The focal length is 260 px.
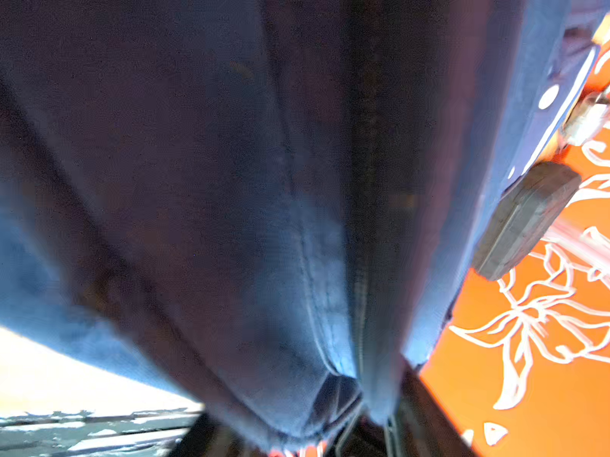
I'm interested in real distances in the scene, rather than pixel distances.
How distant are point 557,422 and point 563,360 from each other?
114 mm

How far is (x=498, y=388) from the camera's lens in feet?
1.83

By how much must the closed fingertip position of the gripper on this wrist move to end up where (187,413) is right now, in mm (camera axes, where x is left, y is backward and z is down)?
(157, -257, 178)

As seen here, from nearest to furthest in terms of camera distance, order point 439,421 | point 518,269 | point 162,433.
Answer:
point 439,421 → point 162,433 → point 518,269

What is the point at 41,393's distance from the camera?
0.21 metres

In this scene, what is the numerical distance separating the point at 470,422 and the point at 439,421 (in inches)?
27.33

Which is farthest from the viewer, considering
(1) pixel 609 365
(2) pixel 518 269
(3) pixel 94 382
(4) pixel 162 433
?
(2) pixel 518 269

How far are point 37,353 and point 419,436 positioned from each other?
249mm

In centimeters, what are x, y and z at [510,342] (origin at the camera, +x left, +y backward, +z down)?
(-48.2, -57.7, 25.0)

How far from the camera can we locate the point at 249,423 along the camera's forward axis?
0.07 meters

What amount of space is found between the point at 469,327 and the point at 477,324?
1.8cm

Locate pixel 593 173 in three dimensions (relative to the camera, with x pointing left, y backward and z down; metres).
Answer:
(-0.565, -0.462, -0.101)

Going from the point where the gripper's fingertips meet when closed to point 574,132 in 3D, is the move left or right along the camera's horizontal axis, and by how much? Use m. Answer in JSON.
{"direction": "right", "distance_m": 0.437}

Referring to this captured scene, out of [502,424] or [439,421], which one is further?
[502,424]

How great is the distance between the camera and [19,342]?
0.18 m

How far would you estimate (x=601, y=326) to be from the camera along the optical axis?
51.6 cm

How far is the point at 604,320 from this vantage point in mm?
518

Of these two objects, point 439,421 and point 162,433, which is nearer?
point 439,421

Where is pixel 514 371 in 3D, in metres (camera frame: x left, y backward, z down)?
(-0.470, -0.555, 0.300)

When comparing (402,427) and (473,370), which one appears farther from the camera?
(473,370)

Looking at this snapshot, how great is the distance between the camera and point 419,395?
0.234 feet

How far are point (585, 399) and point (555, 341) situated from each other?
10.2 cm

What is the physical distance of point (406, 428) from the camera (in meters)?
0.07

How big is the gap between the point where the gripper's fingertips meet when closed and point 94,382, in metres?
0.24

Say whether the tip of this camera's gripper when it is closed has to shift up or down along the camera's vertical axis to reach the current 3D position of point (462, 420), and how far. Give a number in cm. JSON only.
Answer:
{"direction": "down", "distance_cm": 35.4}

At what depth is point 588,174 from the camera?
471 millimetres

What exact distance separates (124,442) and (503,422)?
685 millimetres
